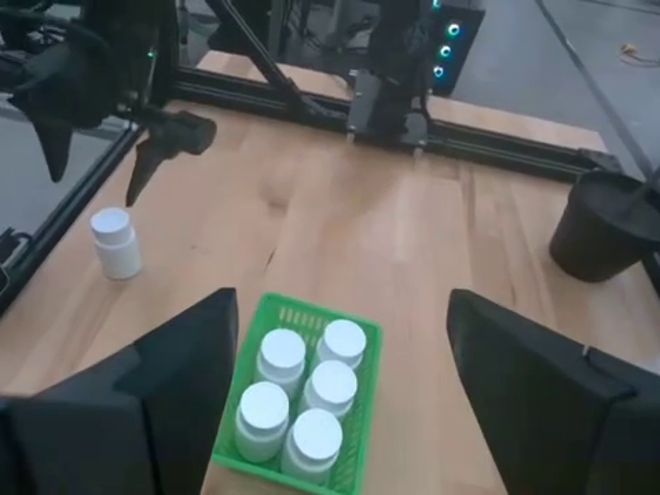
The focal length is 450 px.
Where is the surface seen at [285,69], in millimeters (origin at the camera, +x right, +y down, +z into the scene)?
(-84, -332, 827)

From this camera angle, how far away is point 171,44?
0.65 m

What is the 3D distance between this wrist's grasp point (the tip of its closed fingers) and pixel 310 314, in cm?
31.1

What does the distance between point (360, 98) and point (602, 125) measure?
104.96 inches

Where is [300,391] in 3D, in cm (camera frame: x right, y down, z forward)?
(-2.6, 12.4, 38.6)

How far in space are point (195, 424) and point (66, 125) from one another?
0.33m

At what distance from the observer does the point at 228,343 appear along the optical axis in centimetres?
9.5

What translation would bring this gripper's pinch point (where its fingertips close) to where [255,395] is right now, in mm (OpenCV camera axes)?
(-59, 91, 218)

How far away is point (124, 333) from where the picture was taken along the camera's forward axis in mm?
416

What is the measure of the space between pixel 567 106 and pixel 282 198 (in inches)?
114.26

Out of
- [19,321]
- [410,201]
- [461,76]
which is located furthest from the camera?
[461,76]

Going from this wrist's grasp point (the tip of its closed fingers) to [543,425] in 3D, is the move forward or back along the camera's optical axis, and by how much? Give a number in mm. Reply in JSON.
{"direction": "back", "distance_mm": 36}

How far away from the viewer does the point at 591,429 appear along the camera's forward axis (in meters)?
0.06

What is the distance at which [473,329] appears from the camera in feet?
0.31

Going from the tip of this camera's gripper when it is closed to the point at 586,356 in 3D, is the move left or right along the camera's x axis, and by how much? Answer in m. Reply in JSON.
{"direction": "right", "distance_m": 0.038}

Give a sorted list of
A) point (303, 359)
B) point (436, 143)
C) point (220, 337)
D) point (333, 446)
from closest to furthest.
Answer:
point (220, 337)
point (333, 446)
point (303, 359)
point (436, 143)

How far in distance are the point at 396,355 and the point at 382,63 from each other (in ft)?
1.31

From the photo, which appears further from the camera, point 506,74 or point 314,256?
point 506,74

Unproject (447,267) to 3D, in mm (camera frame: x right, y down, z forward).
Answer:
(142, 24, 554)

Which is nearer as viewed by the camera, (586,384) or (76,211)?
(586,384)

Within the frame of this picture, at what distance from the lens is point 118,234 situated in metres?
0.41

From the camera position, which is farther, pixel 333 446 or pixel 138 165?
pixel 138 165

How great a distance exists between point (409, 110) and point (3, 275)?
566mm

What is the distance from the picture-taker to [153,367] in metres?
0.07

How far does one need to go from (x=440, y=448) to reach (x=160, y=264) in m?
0.34

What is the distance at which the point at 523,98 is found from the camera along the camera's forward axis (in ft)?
9.44

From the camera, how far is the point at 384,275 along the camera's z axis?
20.76 inches
